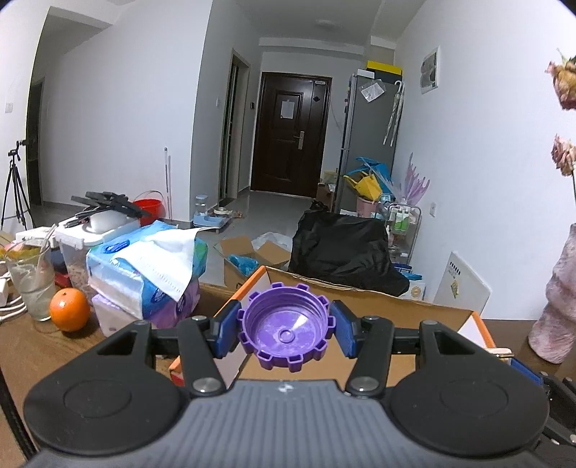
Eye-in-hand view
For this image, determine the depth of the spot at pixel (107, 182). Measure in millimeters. Roughly 2534 mm
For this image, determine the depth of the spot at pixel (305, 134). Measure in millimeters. Roughly 4263 mm
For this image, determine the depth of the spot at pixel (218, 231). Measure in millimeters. Roughly 2699 mm
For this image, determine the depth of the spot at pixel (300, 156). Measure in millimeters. Roughly 4393 mm
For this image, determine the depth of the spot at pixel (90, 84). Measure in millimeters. Roughly 2139 mm
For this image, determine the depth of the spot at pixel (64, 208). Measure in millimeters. Roughly 2660 mm
